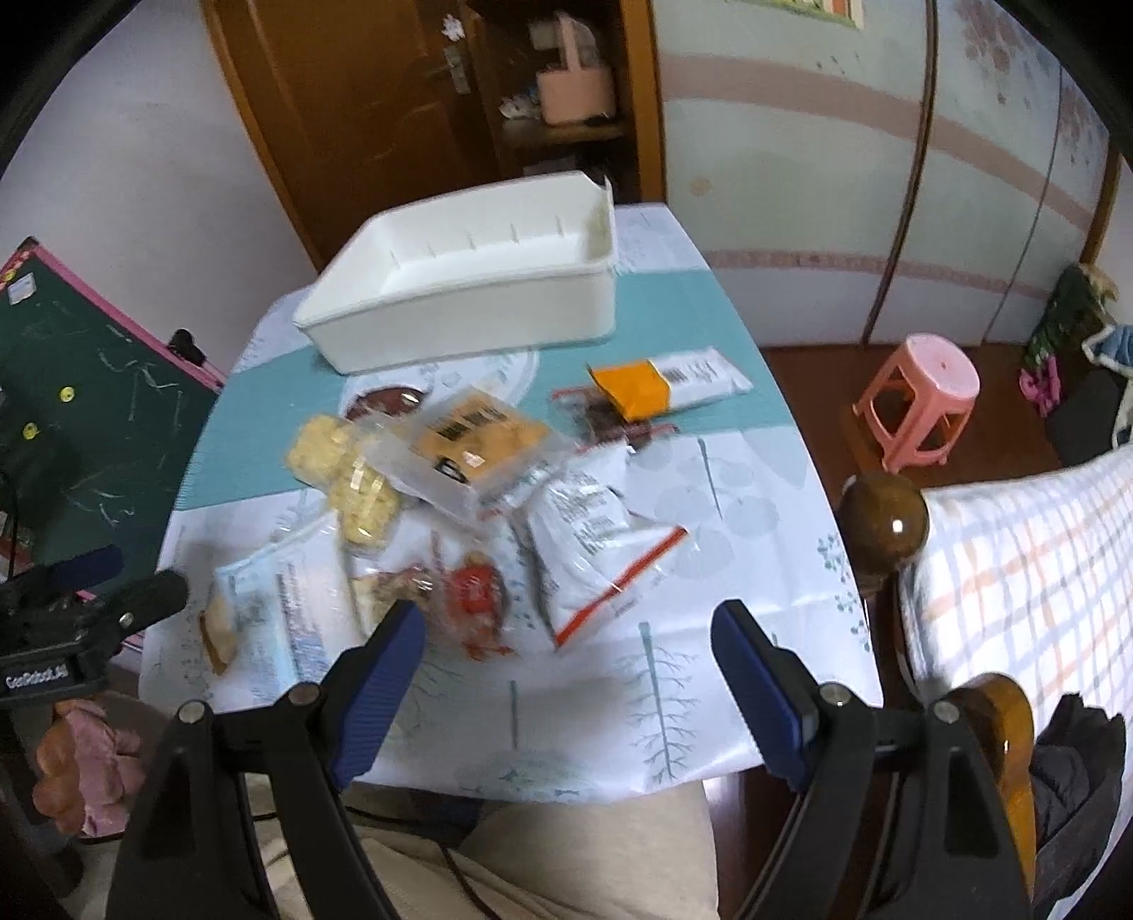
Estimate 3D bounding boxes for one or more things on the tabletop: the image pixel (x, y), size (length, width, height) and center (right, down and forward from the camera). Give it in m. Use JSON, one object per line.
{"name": "white plastic snack bag", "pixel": [597, 558], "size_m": [0.083, 0.083, 0.059], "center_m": [0.015, 0.048, 0.241]}
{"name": "white plastic snack bag", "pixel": [692, 378], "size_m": [0.078, 0.038, 0.037], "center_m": [0.102, -0.062, 0.316]}

